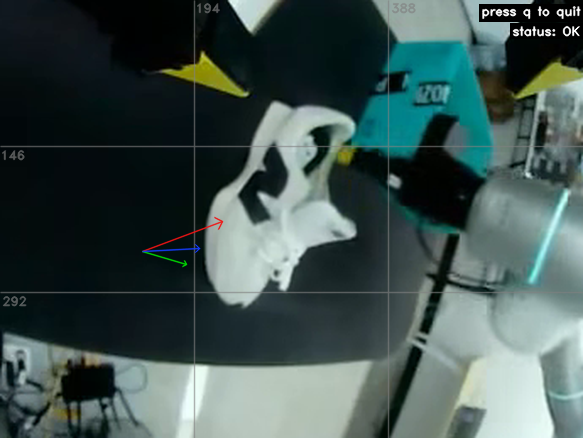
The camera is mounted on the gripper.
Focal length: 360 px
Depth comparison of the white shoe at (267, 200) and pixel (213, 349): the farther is pixel (213, 349).
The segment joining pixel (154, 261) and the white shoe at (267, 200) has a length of 16.1 cm.
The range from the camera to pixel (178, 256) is 44.2 cm.
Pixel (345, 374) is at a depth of 240.3 cm.
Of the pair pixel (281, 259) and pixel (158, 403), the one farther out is pixel (158, 403).
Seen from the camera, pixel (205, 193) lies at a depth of 45.5 cm.
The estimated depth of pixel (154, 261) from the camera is 41.7 cm.
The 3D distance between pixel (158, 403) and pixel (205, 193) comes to 129.5 cm.
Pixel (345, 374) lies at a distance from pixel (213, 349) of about 217.0 cm.
